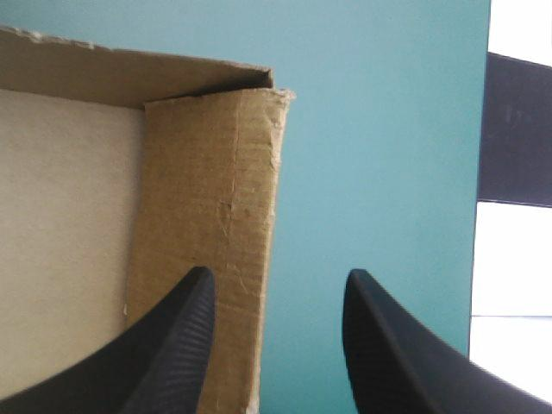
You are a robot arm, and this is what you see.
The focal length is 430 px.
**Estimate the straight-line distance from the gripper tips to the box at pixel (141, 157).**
17.0 centimetres

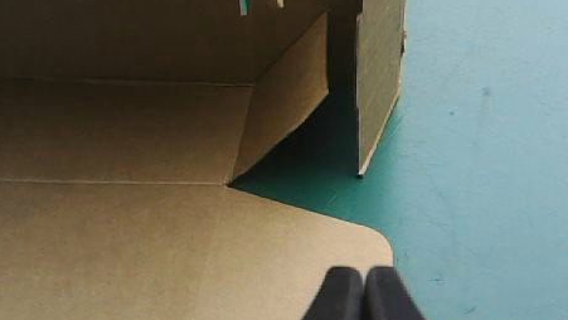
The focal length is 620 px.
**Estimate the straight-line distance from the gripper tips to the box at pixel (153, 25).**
30.6 centimetres

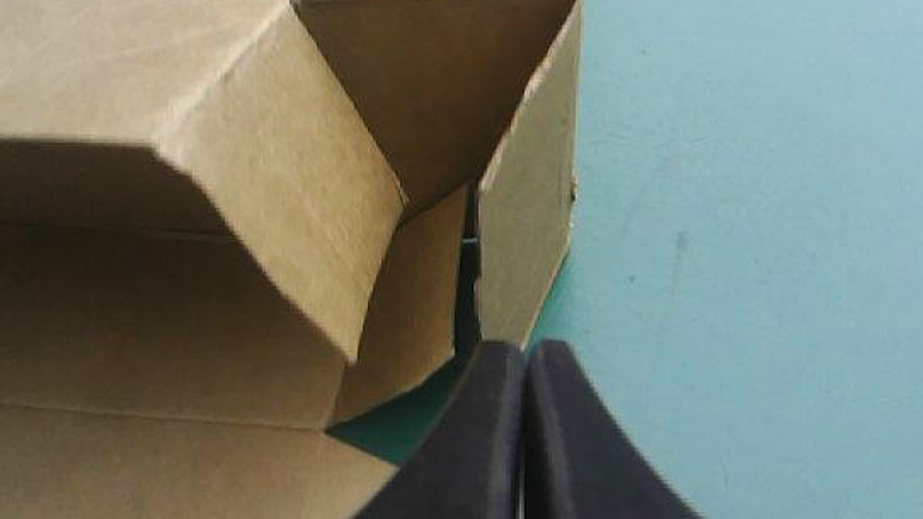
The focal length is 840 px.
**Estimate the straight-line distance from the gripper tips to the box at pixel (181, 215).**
32.7 centimetres

